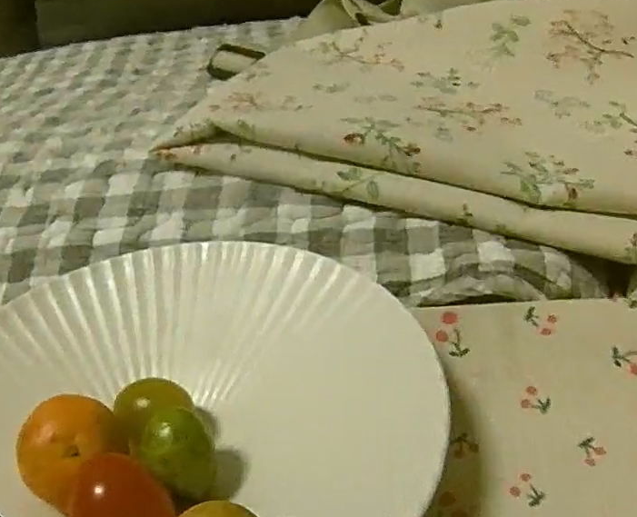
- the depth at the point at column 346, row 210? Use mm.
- About 323 millimeters.
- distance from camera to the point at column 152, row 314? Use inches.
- About 12 inches.
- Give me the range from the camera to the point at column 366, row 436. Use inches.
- About 9 inches.
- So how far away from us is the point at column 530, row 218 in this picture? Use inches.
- About 12 inches.
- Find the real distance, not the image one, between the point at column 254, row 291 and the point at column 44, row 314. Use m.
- About 0.10 meters.
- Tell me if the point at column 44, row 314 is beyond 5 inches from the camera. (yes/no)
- Yes.
